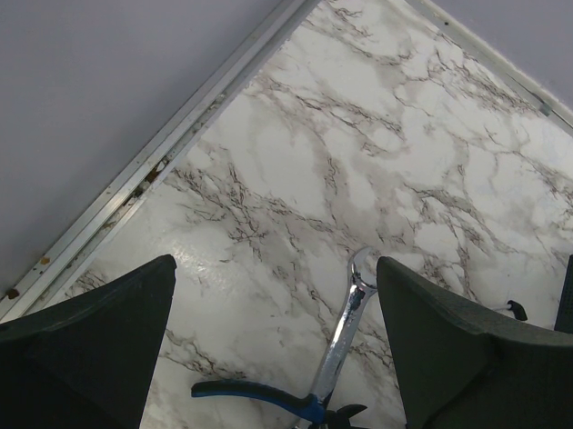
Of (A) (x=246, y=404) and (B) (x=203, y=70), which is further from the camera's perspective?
(B) (x=203, y=70)

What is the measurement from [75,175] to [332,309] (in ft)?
0.837

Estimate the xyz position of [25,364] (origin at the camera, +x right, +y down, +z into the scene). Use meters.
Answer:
(-0.049, 0.028, 0.066)

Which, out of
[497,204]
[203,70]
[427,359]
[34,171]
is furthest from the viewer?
[497,204]

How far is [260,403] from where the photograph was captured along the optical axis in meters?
0.303

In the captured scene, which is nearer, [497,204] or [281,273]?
[281,273]

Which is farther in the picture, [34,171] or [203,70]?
[203,70]

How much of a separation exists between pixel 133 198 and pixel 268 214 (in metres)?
0.126

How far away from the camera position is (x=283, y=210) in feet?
1.146

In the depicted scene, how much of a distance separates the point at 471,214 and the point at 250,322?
10.82 inches

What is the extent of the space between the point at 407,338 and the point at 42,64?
0.244 metres

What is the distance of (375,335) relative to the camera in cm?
34.3

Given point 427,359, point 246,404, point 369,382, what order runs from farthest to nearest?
point 369,382
point 246,404
point 427,359

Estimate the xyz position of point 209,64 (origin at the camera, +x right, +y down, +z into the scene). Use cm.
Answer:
(-8.1, -15.9, 37.8)

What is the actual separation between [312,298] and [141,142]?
226 mm

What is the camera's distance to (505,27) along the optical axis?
0.454 m

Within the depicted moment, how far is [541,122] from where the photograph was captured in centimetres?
46.2

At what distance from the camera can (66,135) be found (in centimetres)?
26.3

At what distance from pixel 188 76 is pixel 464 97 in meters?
0.329

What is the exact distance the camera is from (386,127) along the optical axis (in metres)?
0.401

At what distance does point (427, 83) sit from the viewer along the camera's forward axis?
1.411 feet

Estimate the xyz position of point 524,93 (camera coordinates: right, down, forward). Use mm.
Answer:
(318, -162, 469)

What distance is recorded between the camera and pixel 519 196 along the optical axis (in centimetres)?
42.4
